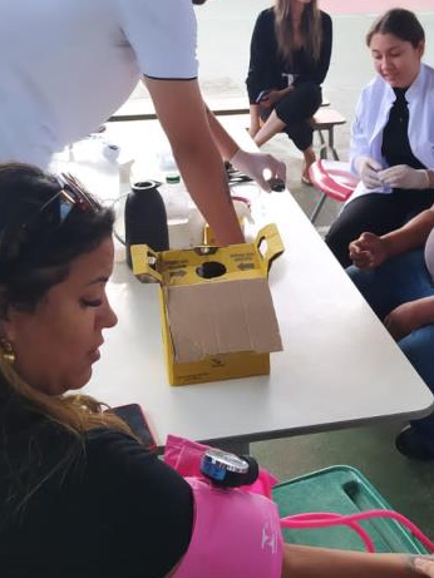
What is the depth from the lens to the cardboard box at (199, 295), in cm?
152.5
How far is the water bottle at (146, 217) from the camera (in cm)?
199.6
